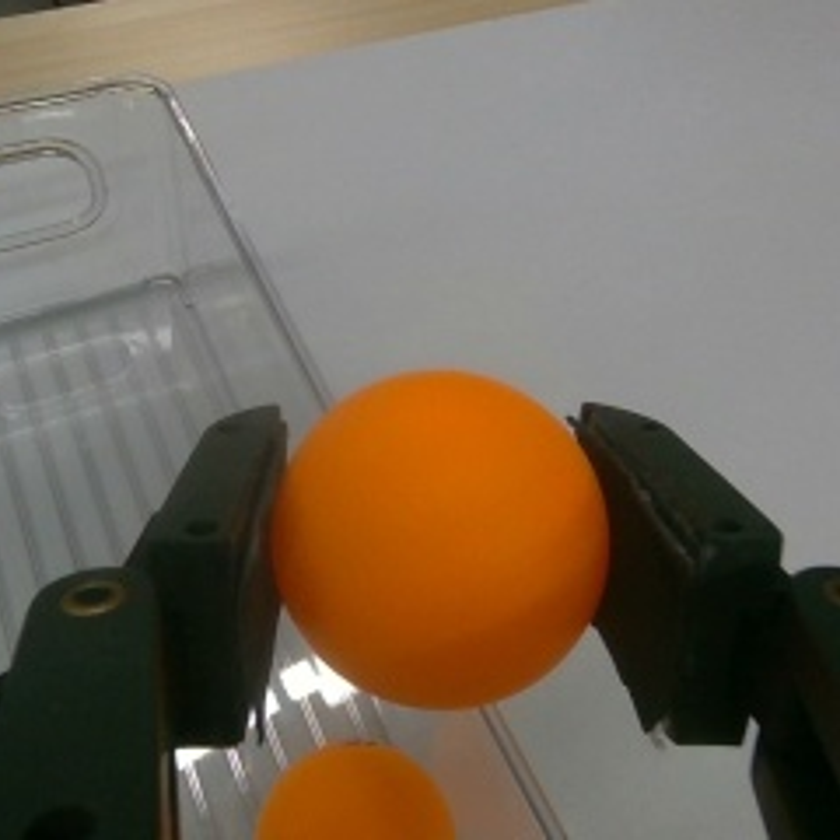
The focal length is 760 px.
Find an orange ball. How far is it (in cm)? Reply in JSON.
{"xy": [355, 796], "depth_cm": 14.7}
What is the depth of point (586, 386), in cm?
25.0
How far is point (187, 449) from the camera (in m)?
0.222
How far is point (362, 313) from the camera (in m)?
0.257
